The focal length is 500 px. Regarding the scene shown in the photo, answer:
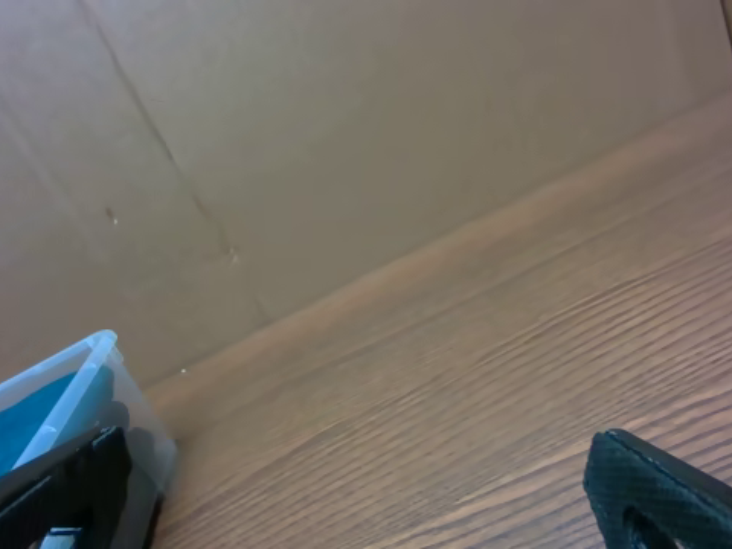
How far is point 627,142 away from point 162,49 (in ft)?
1.860

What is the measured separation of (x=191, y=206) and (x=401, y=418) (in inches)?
14.74

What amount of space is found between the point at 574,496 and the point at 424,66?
0.481 meters

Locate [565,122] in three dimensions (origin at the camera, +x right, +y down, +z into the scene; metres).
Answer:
(0.251, -0.191, 0.624)

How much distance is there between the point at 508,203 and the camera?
2.074 ft

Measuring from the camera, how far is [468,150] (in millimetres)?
619

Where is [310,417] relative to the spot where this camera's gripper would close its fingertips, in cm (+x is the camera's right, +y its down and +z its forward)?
(-4.8, 9.2, 34.4)

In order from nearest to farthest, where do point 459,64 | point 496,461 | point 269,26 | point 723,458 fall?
1. point 723,458
2. point 496,461
3. point 269,26
4. point 459,64

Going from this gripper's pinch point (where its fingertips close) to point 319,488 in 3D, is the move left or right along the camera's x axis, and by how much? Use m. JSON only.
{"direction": "left", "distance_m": 0.032}

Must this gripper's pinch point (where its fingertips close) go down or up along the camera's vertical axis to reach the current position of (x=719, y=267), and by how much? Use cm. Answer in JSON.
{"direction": "up", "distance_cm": 4.0}

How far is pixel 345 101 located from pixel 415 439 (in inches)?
15.62

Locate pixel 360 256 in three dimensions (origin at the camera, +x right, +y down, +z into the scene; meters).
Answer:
(-0.007, -0.023, 0.647)

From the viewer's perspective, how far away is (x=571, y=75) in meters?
0.605

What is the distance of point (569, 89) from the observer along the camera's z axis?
0.611m

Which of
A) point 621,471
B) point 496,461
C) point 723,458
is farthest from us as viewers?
point 496,461

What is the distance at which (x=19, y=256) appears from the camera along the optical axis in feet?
1.924

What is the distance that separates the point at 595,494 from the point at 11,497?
0.315ft

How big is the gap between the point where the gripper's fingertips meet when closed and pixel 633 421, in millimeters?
256

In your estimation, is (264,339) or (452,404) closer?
(452,404)

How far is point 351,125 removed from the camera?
59.0 cm

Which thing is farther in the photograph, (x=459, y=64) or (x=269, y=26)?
(x=459, y=64)

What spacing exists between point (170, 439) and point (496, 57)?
55.2 centimetres

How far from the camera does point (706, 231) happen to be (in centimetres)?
40.6

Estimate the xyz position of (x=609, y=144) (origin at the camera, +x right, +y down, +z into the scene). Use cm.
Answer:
(31.5, -16.9, 64.2)

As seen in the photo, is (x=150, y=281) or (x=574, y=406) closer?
(x=574, y=406)

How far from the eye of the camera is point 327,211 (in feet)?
2.035

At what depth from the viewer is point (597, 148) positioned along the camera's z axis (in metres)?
0.642
